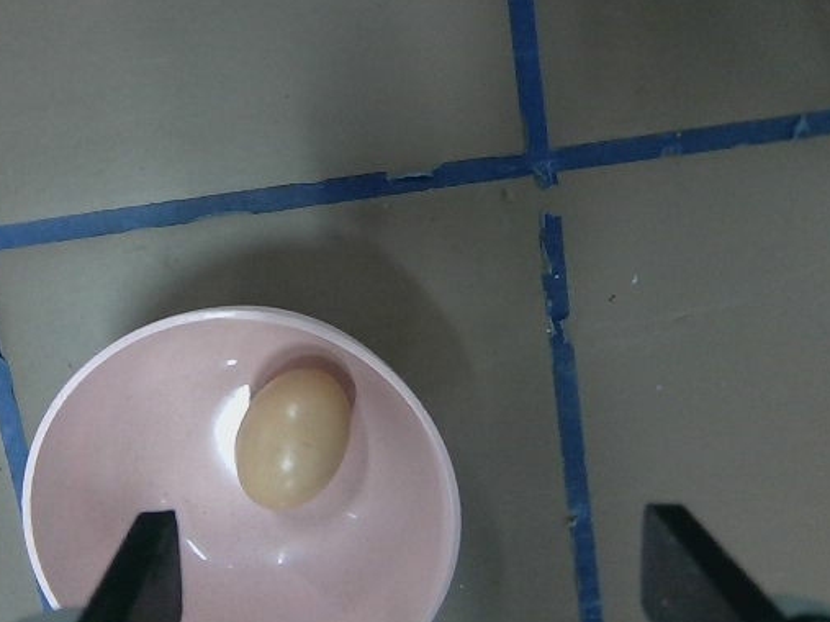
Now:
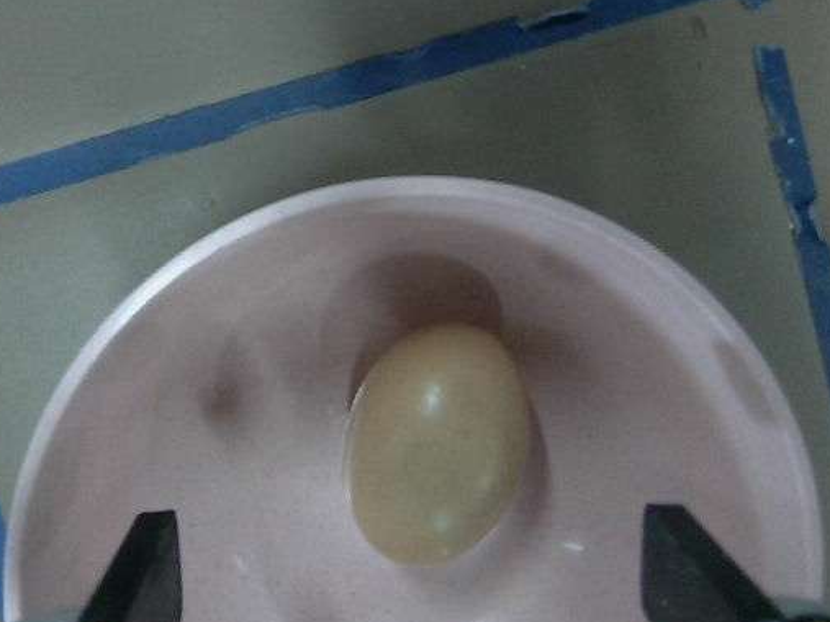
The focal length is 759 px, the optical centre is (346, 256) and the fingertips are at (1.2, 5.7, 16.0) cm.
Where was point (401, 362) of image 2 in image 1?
[280, 390]
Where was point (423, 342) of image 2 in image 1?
[294, 380]
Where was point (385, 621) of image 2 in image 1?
[250, 533]
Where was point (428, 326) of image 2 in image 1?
[301, 369]
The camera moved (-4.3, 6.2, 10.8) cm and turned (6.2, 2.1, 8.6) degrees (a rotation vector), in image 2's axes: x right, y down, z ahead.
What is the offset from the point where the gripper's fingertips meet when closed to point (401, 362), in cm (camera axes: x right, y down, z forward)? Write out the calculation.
In image 1: (280, 390)
Lens distortion: small
With the camera's turn undone = (280, 390) rotated by (-6.2, -2.1, -8.6) degrees = (278, 488)
Disparity in y = 488 - 362 = 126 px
Pixels from centre = 488 - 256 = 232 px
Depth = (focal length * move down - pixels from centre * move ahead) / disparity = (759 * 6.2 - 232 * 10.8) / 126 = (4705.8 - 2505.6) / 126 = 2200.2 / 126 = 17.5 cm
Right of the camera = (x - centre x) * depth / focal length = (401 - 346) * 17.5 / 759 = 1.3 cm
Down from the camera = (y - centre y) * depth / focal length = (362 - 256) * 17.5 / 759 = 2.4 cm
From the fingertips = (right, down, depth) - fingertips = (1.3, 2.4, 17.5) - (1.2, 5.7, 16.0) = (0.1, -3.3, 1.5) cm
Between the fingers? no
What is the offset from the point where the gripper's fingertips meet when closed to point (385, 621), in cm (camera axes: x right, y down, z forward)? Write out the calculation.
In image 1: (250, 533)
Lens distortion: small
With the camera's turn undone = (250, 533) rotated by (-6.2, -2.1, -8.6) degrees = (268, 646)
Disparity in x = 268 - 385 = -117 px
Pixels from centre = 268 - 346 = -78 px
Depth = (focal length * move right - pixels from centre * move ahead) / disparity = (759 * (-4.3) - (-78) * 10.8) / (-117) = (-3263.7 - (-842.4)) / (-117) = -2421.3 / (-117) = 20.7 cm
Right of the camera = (x - centre x) * depth / focal length = (385 - 346) * 20.7 / 759 = 1.1 cm
Down from the camera = (y - centre y) * depth / focal length = (621 - 256) * 20.7 / 759 = 10.0 cm
From the fingertips = (right, down, depth) - fingertips = (1.1, 10.0, 20.7) - (1.2, 5.7, 16.0) = (-0.1, 4.3, 4.7) cm
Between the fingers? no
